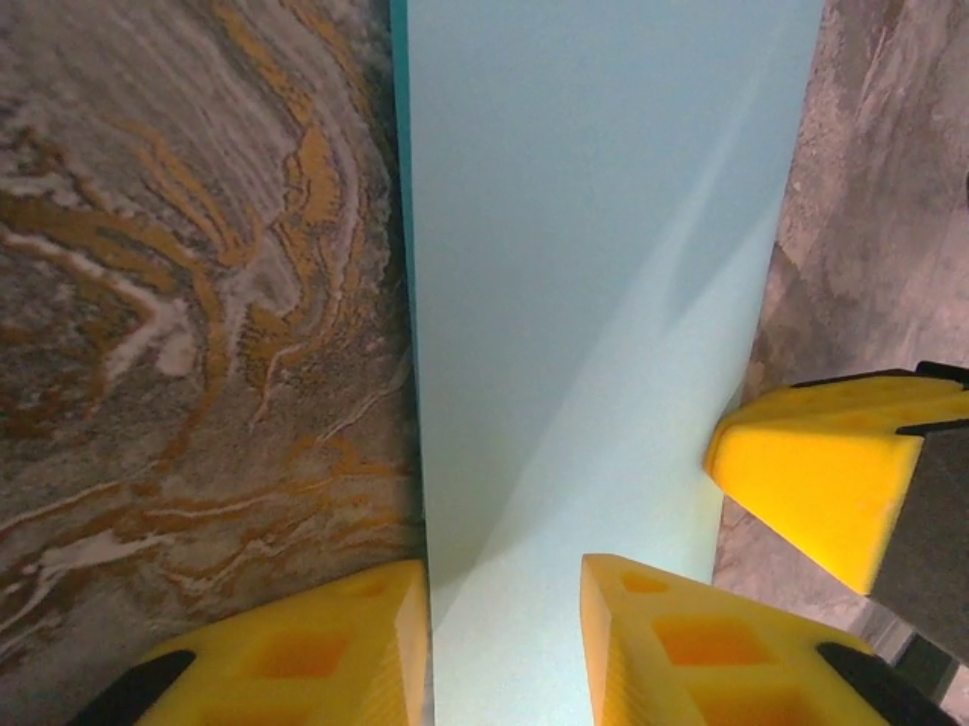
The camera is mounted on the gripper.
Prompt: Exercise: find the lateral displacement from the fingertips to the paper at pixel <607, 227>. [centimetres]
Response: right by 1.7

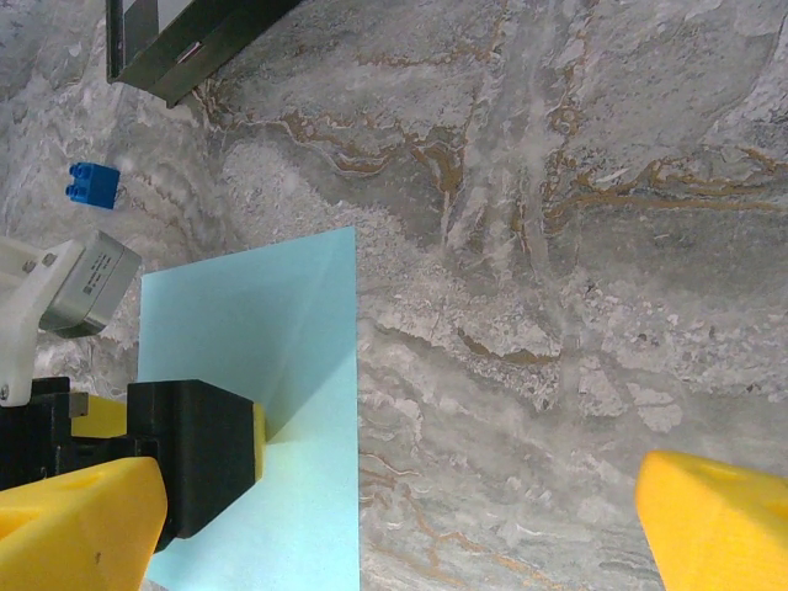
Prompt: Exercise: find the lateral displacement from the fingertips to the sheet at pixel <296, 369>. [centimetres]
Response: left by 5.0

